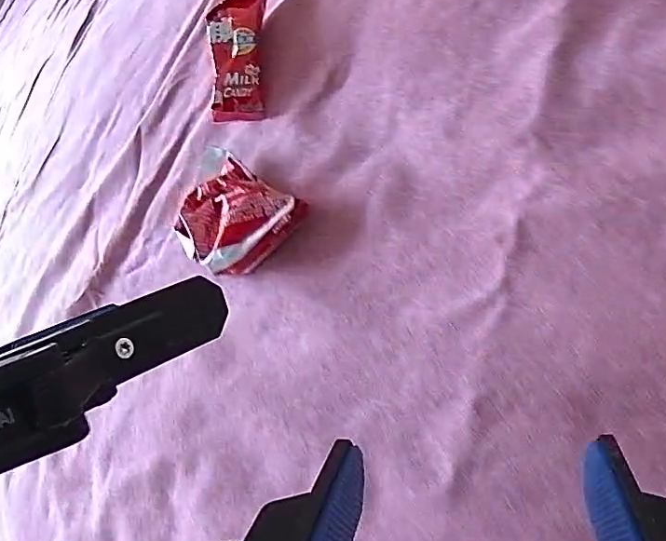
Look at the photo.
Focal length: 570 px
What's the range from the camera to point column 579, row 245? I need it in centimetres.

20.7

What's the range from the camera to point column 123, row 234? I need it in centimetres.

41.0

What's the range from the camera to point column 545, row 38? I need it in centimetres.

24.4

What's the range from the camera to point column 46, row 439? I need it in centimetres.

11.6

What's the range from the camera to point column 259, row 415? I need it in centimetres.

28.1

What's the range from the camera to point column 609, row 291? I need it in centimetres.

19.5

